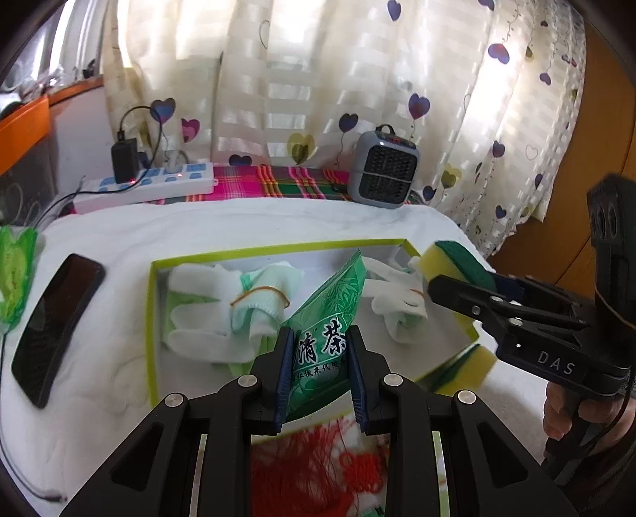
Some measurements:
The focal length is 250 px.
Q: distance from camera to the spot at <386, 341>?
A: 8.3 inches
Q: Where in the image do you see the lime-rimmed shallow cardboard box, and how far from the camera (in inches)? Write 'NOT_FOUND' for anything that's not in the picture.
A: <150, 317>, 5.6 inches
Q: Report the depth value at the spot at <489, 230>.
A: 29.9 inches
Q: Where in the image do you see a green foil tea packet, and how far from the camera (in inches)? Write 'NOT_FOUND' for anything that's not in the picture.
A: <322, 317>, 4.2 inches
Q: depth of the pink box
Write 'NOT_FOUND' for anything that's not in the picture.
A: NOT_FOUND
